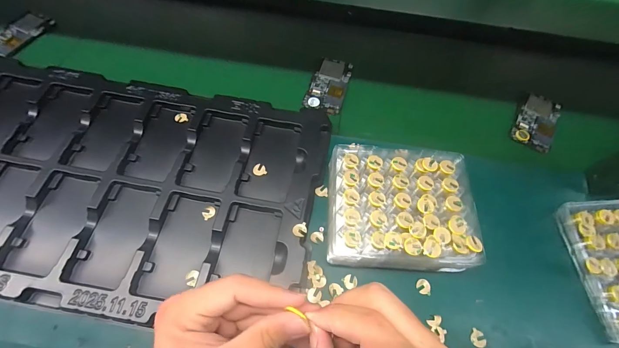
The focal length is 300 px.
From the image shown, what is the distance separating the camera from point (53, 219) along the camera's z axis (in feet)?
1.328

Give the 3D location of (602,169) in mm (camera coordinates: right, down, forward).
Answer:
(421, -6, 430)

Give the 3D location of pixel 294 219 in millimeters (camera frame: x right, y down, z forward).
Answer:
(-20, 60, 391)

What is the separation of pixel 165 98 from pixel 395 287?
44.5 cm

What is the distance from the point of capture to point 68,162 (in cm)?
43.3

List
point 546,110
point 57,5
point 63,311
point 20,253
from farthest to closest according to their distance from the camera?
1. point 57,5
2. point 546,110
3. point 20,253
4. point 63,311

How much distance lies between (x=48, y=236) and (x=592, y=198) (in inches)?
29.95

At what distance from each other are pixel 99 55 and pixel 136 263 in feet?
1.457

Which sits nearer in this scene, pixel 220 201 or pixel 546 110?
pixel 220 201

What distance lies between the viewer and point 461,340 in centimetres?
35.3

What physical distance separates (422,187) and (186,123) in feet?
1.180

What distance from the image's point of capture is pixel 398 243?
1.101 feet

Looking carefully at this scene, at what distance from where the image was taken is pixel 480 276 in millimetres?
399

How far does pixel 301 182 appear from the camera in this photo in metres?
0.422

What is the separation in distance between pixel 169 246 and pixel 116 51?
0.459 metres

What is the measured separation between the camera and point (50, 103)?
47.3 centimetres

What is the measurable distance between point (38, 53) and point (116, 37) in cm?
20.1

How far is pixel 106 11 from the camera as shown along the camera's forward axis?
26.16 inches

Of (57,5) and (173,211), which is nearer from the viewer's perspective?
(173,211)

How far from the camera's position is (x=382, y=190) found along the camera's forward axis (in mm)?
374

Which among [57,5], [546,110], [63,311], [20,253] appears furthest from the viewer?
[57,5]

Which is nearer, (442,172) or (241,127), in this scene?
(442,172)

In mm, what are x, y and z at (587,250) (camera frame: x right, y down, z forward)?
(359, 99, 387)
